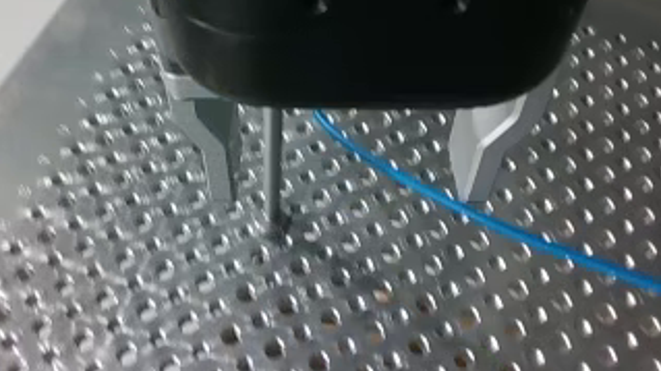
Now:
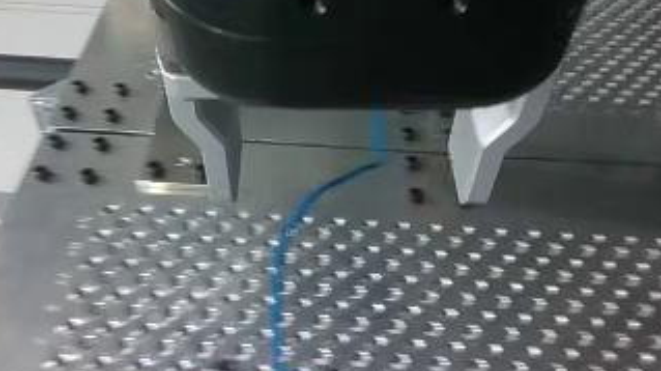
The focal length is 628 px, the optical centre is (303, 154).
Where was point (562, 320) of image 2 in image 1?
[594, 102]
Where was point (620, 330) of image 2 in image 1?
[649, 120]
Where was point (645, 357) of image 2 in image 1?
out of view
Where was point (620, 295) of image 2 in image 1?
out of view
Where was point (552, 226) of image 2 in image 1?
[613, 31]
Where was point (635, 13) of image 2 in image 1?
out of view
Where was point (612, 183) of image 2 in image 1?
out of view
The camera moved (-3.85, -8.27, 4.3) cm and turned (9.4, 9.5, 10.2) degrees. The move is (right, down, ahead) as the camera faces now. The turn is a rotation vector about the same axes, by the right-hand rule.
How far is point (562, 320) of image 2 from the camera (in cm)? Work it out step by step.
Same point in image 1: (594, 102)
Lens distortion: small
Corrected for the turn = (594, 102) rotated by (-9.4, -9.5, -10.2) degrees = (471, 166)
Shift in y = 166 - 320 = -154 px
Pixels from centre = 166 - 154 = 12 px
Depth = (focal length * move down - pixels from centre * move ahead) / shift = (628 * (-8.27) - 12 * 4.3) / (-154) = (-5193.56 - 51.6) / (-154) = -5245.16 / (-154) = 34.1 cm
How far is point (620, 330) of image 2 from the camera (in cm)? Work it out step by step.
Same point in image 1: (649, 120)
Lens distortion: small
Corrected for the turn = (649, 120) rotated by (-9.4, -9.5, -10.2) degrees = (522, 174)
Shift in y = 174 - 330 = -156 px
Pixels from centre = 174 - 154 = 20 px
Depth = (focal length * move down - pixels from centre * move ahead) / shift = (628 * (-8.27) - 20 * 4.3) / (-156) = (-5193.56 - 86) / (-156) = -5279.56 / (-156) = 33.8 cm
